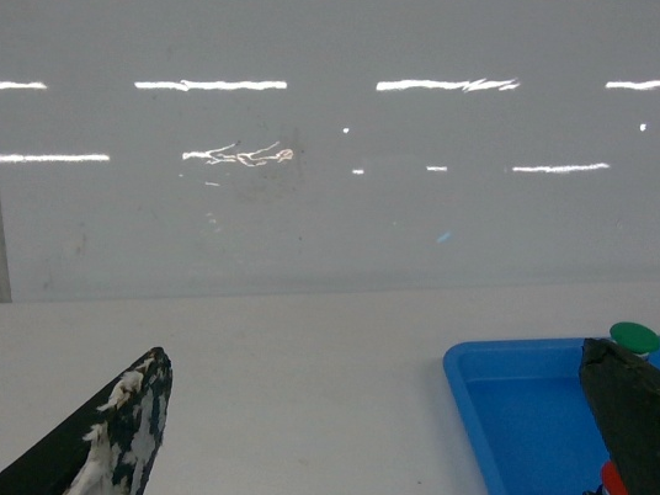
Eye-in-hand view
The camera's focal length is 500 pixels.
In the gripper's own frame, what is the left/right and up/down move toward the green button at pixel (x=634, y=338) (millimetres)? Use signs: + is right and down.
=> [241, 203]
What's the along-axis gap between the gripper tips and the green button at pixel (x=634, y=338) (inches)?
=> 9.6
